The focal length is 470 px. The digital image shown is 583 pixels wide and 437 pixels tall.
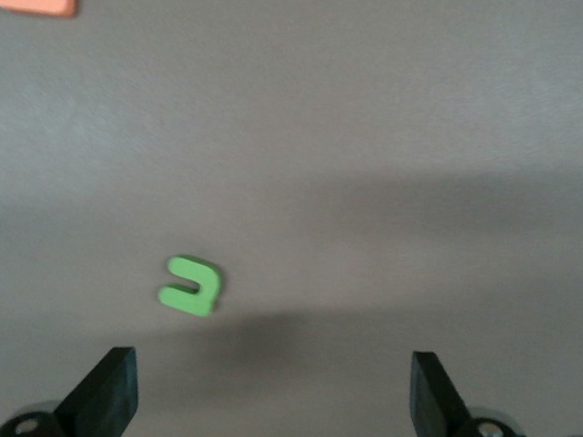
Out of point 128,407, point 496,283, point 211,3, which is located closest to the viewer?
point 128,407

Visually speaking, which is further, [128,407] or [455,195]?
[455,195]

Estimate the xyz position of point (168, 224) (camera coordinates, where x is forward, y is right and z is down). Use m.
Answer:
(0.219, -0.057, 0.003)

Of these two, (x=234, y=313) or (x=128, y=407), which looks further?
(x=234, y=313)

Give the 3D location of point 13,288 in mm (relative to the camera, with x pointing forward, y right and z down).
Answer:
(220, -129, 32)

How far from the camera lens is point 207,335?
22.6 cm

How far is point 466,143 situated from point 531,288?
0.079 m

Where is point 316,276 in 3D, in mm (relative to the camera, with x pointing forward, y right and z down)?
(224, 12, 27)

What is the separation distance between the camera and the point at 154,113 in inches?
8.37

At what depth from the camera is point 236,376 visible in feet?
0.750

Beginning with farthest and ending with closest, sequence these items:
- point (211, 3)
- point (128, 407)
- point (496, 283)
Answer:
point (496, 283)
point (211, 3)
point (128, 407)

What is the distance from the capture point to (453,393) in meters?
0.123

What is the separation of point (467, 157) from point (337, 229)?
0.234 ft

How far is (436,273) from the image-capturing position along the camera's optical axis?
0.226 meters

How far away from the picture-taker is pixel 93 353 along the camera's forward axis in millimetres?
225

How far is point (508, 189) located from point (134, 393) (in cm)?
18.4

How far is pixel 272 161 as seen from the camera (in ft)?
0.712

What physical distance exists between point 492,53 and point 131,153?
17.5 cm

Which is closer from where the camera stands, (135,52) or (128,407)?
(128,407)

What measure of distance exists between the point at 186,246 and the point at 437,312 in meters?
0.125

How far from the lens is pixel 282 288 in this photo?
22.4 cm

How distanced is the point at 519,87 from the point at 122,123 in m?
0.187

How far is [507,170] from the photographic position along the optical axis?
8.72 inches
